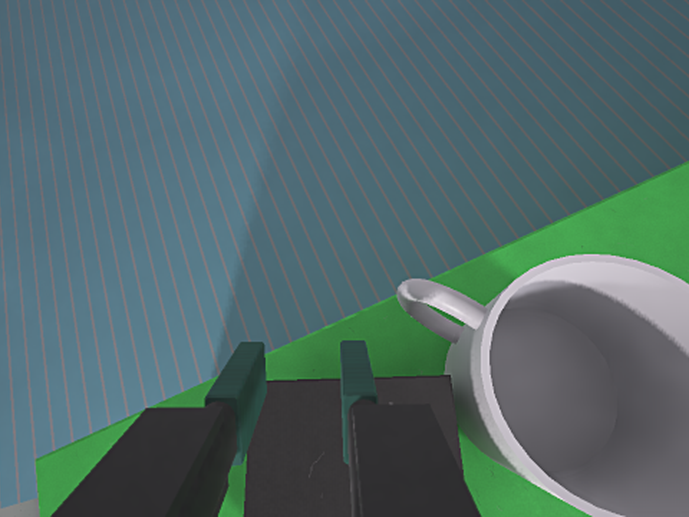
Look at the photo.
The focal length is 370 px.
Let me check the distance from the mug at (x=607, y=387) to the box at (x=312, y=443). It comes to 6.2 inches.
From the camera, how far is the box at (x=312, y=443)? 5.2 inches.
Which of the spot at pixel (x=55, y=297) and the spot at pixel (x=195, y=392) is at the greater distance from the camera? The spot at pixel (x=55, y=297).
Which one is deeper in the image, the mug at (x=607, y=387) or the spot at pixel (x=441, y=220)? Looks like the spot at pixel (x=441, y=220).
Please estimate how far the spot at pixel (x=477, y=40) lies from the spot at pixel (x=55, y=297). 57.8 inches
How far into the scene is the spot at pixel (x=518, y=506), counting from the camera? Roughly 7.1 inches.
How much further from the lens than the spot at pixel (x=550, y=474) is the spot at pixel (x=477, y=40)? It's 39.0 inches farther away.
what depth is the spot at pixel (x=570, y=477) at It's 6.6 inches away.
